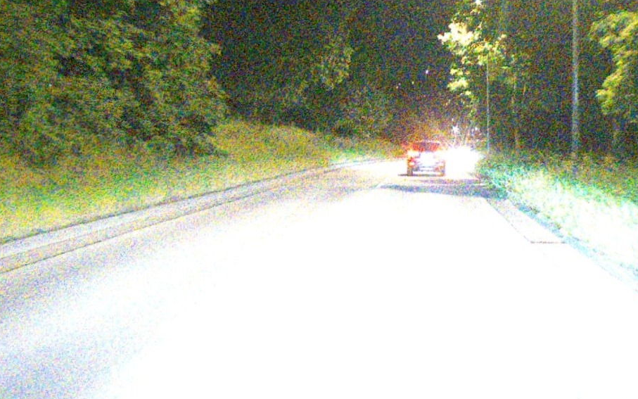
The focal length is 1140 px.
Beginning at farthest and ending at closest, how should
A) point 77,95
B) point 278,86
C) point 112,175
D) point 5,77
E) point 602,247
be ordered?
1. point 278,86
2. point 77,95
3. point 5,77
4. point 112,175
5. point 602,247

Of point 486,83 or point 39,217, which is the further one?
point 486,83

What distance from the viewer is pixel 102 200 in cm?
1988

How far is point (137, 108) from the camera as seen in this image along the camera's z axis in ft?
94.0

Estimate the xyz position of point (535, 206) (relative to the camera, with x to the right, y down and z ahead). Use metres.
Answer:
(4.57, 0.14, 23.69)

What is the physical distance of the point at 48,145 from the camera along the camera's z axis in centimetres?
2256

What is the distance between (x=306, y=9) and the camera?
5405 cm

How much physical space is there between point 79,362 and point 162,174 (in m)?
16.4

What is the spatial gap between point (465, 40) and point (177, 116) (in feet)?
88.4

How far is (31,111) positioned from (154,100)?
24.4ft

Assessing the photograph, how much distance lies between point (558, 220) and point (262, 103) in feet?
129

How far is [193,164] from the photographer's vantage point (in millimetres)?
28638

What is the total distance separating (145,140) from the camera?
1131 inches

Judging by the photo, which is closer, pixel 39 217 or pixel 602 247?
pixel 602 247

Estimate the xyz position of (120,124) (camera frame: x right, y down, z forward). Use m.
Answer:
(-4.88, -1.79, 28.82)

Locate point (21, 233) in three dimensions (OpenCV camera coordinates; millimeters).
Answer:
(-3907, 425, 15590)

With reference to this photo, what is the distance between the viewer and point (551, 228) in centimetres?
2010

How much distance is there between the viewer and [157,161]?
24625mm

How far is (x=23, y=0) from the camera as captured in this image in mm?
24076

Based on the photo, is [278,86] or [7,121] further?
[278,86]

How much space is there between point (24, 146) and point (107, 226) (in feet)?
13.5

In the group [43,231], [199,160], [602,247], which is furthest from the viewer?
[199,160]

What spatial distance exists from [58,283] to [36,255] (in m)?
3.01
